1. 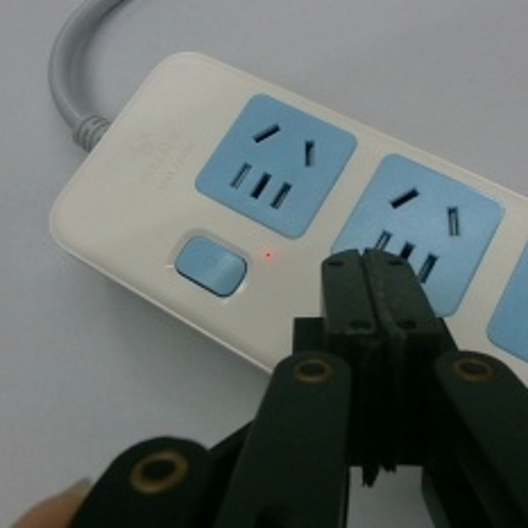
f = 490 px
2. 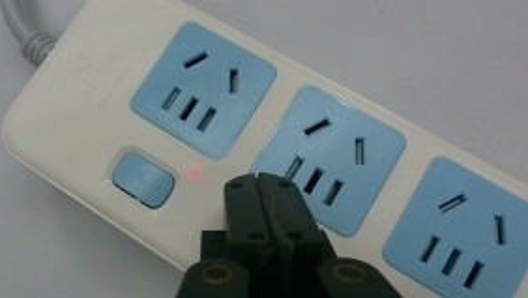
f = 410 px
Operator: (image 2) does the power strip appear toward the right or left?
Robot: Left.
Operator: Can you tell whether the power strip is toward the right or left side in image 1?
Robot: Right.
